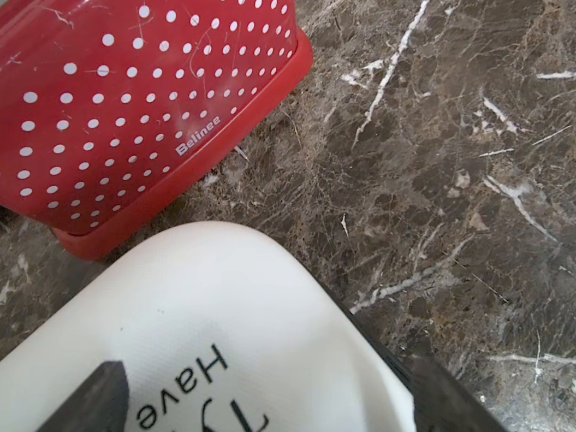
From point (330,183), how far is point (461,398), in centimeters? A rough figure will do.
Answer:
26
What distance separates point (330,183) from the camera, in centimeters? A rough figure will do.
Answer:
33
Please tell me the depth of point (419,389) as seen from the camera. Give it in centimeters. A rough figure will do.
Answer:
10
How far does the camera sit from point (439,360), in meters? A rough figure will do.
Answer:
0.30
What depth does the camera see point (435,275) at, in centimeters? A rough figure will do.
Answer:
31
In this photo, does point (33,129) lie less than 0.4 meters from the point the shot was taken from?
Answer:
Yes
